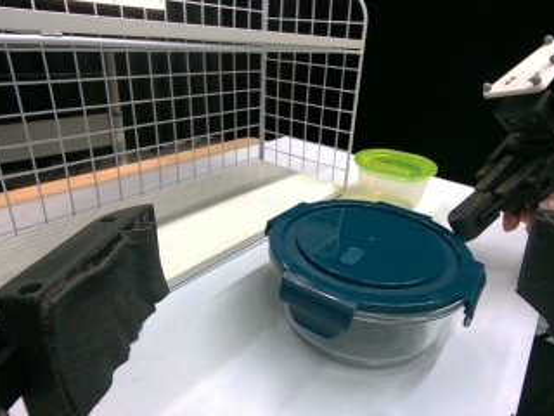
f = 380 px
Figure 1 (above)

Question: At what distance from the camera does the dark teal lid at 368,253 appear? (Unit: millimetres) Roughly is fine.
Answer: 262

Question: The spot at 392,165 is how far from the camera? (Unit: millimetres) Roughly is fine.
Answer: 466

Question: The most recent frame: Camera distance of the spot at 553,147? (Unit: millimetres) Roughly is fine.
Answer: 275

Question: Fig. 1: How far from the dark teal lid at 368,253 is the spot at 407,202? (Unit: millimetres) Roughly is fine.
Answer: 216

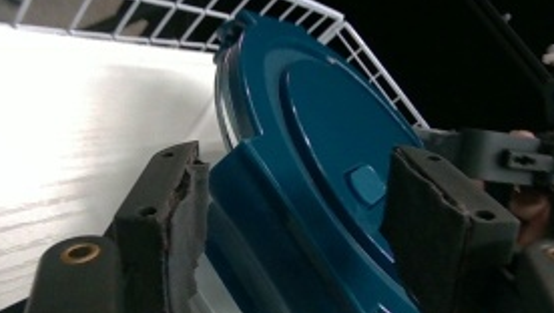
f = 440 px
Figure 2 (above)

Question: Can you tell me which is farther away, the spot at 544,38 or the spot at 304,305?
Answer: spot at 544,38

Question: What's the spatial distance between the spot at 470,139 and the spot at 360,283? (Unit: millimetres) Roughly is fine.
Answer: 149

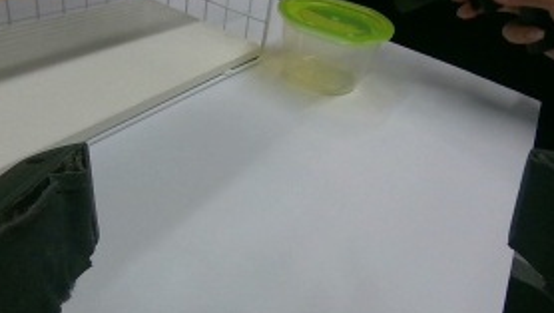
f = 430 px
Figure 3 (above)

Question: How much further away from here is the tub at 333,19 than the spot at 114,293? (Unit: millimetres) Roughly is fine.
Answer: 188

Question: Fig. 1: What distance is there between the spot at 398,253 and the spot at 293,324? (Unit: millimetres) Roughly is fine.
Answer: 94

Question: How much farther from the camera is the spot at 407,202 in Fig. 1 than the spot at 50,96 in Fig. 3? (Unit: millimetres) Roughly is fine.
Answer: 169

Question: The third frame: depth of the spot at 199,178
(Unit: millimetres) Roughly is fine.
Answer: 268

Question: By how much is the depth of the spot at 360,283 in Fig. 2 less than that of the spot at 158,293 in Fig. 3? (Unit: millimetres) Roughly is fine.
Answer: 97

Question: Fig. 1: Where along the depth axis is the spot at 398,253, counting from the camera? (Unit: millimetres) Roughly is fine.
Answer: 264

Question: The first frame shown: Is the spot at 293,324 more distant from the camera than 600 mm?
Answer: no

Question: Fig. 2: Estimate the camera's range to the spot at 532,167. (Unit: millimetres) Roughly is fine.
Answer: 222

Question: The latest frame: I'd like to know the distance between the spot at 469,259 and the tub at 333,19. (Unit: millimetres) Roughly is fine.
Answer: 230

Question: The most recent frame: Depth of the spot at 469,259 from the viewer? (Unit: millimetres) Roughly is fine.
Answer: 258

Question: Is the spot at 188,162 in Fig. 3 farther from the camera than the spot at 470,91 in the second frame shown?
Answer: no

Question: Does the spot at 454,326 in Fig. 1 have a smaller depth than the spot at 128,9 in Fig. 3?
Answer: yes

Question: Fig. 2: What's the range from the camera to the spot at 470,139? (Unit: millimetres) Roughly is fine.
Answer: 224

